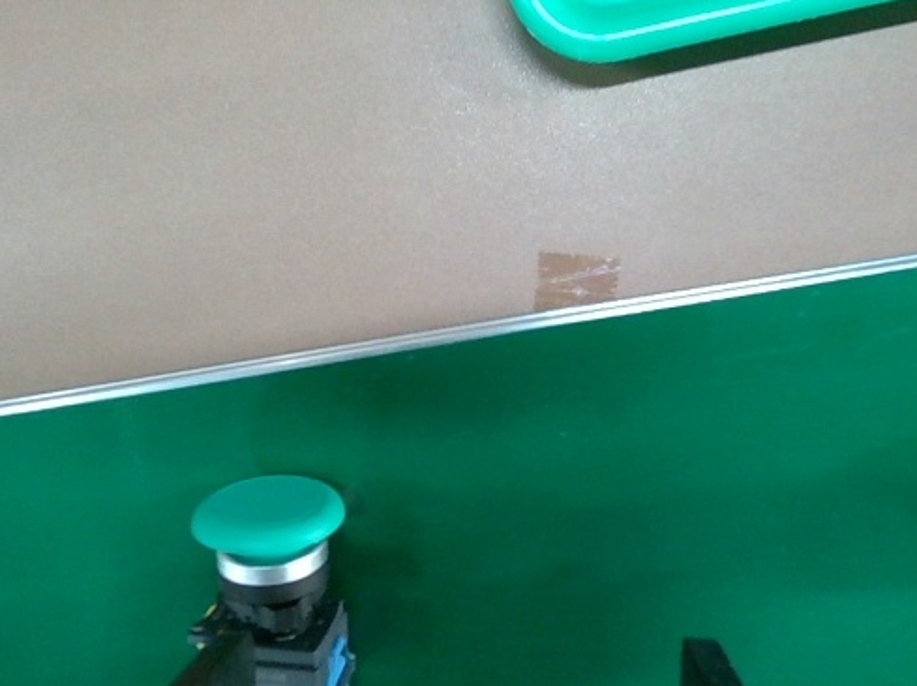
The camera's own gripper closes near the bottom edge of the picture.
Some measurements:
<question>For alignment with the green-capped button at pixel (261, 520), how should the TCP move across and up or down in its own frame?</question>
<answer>57 millimetres left, then 23 millimetres up</answer>
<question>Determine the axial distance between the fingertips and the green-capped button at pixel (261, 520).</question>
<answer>~29 millimetres</answer>
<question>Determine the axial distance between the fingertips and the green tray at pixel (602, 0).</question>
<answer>~97 millimetres</answer>
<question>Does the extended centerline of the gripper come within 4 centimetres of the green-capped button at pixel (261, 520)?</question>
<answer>no</answer>
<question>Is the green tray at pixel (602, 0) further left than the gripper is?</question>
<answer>no</answer>
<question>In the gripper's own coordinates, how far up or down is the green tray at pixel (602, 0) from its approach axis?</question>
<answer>180 millimetres up</answer>
